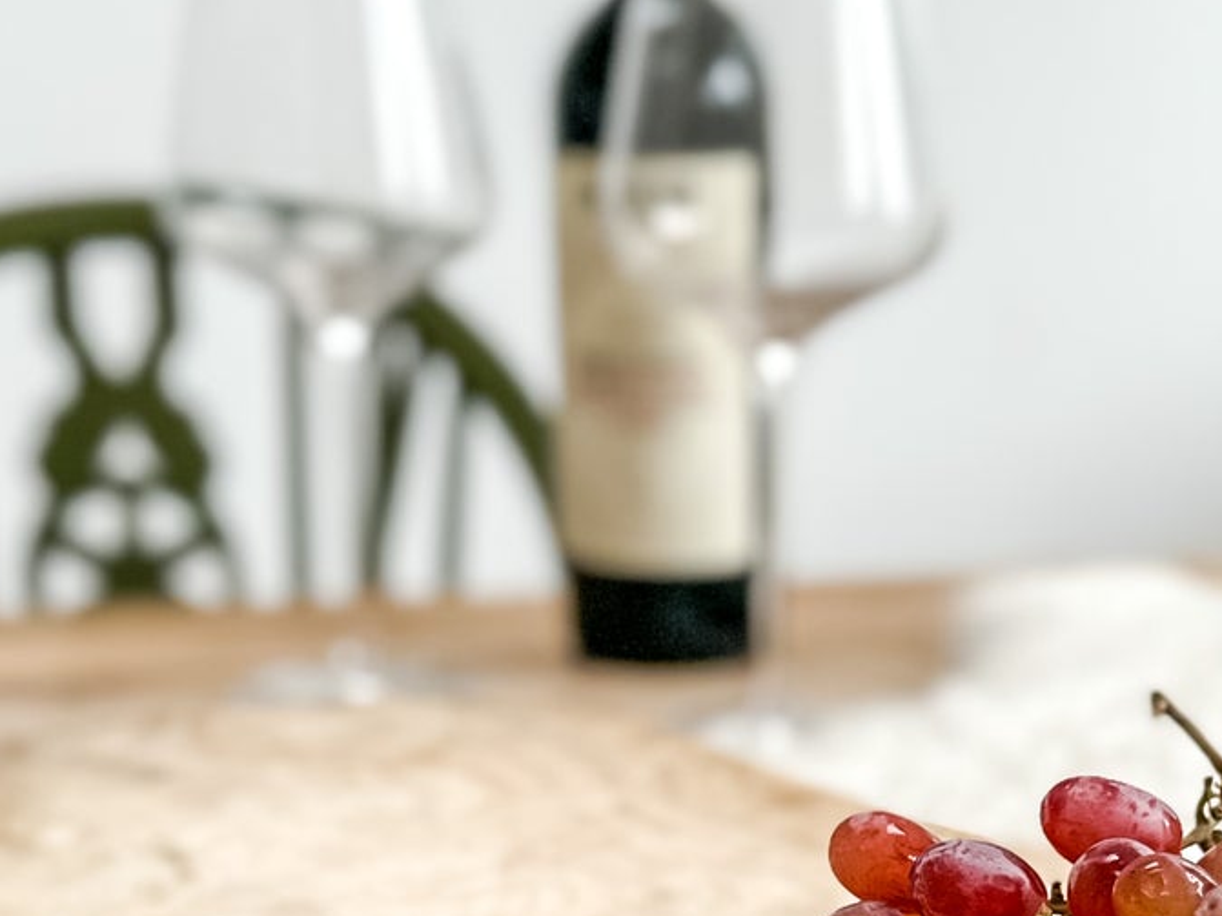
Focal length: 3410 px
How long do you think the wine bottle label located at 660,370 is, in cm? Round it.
~13 centimeters
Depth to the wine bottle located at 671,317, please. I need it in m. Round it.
~1.05 meters
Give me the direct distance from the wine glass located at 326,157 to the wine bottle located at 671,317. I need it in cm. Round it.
~12 centimeters
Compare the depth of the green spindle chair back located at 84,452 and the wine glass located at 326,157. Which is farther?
The green spindle chair back
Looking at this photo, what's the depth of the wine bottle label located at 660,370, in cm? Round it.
~105 centimeters
